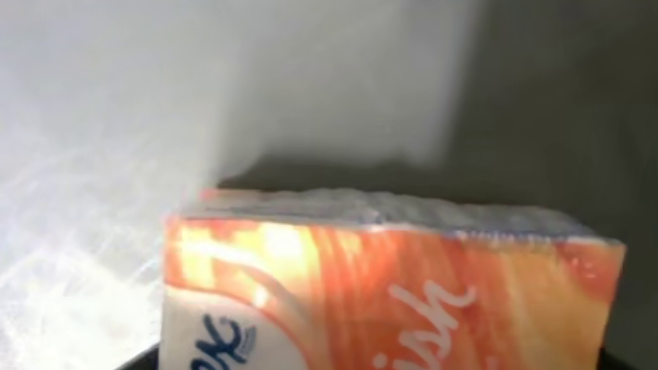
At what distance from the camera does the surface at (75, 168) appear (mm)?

97 mm

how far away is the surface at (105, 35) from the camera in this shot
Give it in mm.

94 mm

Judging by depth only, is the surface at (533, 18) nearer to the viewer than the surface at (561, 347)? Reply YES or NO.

NO

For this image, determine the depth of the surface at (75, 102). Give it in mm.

96 mm

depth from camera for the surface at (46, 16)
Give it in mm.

94 mm

